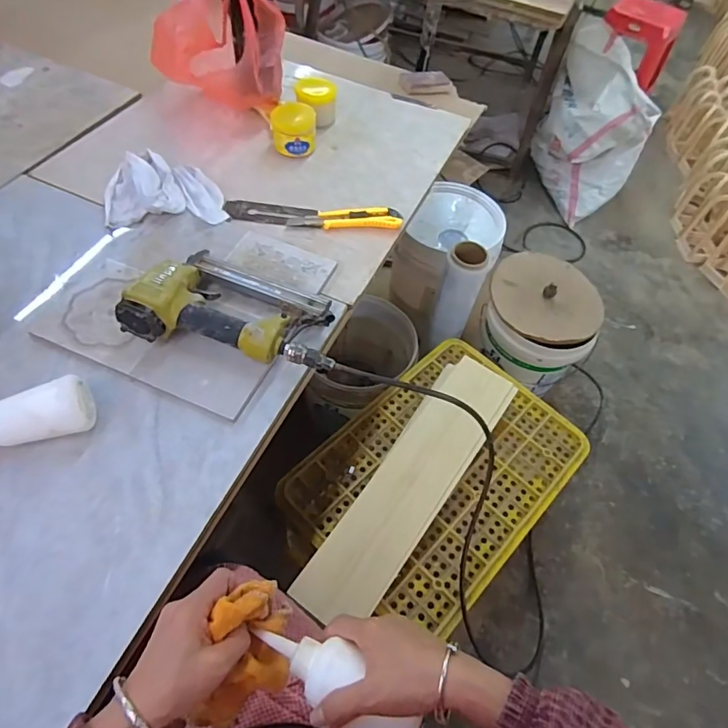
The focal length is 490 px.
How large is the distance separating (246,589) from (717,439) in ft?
5.072

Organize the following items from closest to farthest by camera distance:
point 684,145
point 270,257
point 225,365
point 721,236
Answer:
point 225,365
point 270,257
point 721,236
point 684,145

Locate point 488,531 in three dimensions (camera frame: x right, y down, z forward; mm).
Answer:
(242, 325, 944)

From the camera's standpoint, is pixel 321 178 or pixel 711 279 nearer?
pixel 321 178

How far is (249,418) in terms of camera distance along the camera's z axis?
23.16 inches

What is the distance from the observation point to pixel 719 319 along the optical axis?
1767 mm

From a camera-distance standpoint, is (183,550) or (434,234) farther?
(434,234)

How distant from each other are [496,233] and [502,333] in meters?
0.273

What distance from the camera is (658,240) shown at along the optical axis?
6.231ft

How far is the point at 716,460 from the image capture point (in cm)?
138.1

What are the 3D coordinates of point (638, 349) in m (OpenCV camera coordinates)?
(0.917, -0.050, 1.619)

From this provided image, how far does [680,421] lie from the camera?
1497 mm

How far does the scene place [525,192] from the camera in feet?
6.612

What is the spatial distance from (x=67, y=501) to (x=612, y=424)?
1.424 m

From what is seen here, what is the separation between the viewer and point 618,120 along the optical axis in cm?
169.1

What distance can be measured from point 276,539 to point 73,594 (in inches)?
30.99

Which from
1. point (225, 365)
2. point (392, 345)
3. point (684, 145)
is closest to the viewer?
point (225, 365)

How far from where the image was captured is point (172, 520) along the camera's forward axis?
1.697 feet

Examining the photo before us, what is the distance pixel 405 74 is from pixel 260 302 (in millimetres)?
763

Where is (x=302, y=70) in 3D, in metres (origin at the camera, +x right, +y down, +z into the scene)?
(-0.142, -0.674, 1.117)

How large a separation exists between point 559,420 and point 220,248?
0.817 meters

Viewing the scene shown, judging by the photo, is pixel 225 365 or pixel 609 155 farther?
pixel 609 155

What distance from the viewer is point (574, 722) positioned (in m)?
0.322
